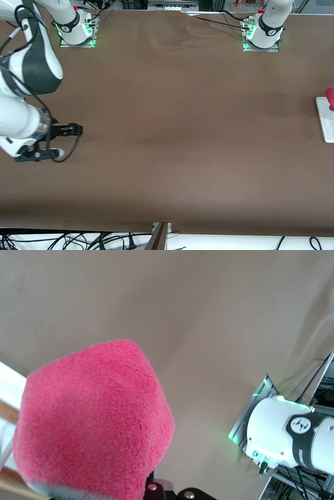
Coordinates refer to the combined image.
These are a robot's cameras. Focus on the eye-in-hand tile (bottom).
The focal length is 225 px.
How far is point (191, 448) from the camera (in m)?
0.47
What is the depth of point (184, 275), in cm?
40.6
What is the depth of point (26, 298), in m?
0.28
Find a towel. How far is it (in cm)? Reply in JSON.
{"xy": [93, 423], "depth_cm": 11.4}
